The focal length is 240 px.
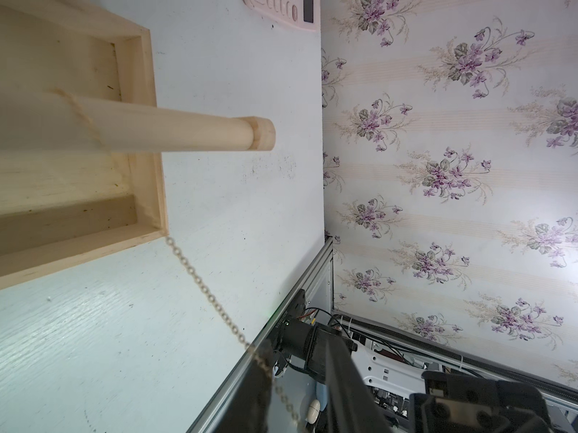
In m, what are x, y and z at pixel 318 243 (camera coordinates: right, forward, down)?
(0.082, 0.659, 0.069)

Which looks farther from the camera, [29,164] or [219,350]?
[219,350]

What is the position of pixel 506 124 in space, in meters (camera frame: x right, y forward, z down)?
(0.438, 0.460, -0.174)

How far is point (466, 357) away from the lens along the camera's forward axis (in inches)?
26.34

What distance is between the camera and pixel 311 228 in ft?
1.969

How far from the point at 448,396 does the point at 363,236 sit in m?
0.569

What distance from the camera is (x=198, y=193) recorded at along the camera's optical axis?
29.0 centimetres

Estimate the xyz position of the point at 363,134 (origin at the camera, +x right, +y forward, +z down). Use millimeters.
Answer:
(189, 601, -195)

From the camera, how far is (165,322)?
276mm

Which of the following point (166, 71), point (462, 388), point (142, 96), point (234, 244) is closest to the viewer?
point (462, 388)

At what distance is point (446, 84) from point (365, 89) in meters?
0.168

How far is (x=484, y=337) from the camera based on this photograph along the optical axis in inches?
25.08

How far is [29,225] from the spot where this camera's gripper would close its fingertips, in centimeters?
19.7

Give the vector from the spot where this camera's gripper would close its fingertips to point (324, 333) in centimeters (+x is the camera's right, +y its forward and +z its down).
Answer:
(6.2, 36.2, 15.8)

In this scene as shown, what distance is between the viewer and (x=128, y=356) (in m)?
0.247

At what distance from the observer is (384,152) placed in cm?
59.3

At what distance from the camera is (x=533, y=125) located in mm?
441

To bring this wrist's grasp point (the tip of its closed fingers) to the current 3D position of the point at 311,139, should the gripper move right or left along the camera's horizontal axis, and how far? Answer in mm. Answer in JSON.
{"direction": "right", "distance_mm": 44}

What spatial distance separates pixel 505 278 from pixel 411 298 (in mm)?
235

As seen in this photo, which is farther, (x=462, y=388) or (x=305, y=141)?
(x=305, y=141)

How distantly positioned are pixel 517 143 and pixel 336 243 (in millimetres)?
485

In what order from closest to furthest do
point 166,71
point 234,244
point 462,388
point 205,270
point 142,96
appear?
1. point 462,388
2. point 142,96
3. point 166,71
4. point 205,270
5. point 234,244

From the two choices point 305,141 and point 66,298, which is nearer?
point 66,298

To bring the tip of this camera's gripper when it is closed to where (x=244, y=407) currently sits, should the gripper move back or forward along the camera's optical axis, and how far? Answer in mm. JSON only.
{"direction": "back", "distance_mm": 31}

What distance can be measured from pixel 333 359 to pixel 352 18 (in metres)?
0.642

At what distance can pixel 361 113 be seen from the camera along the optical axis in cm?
58.5

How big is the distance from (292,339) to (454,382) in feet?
1.194
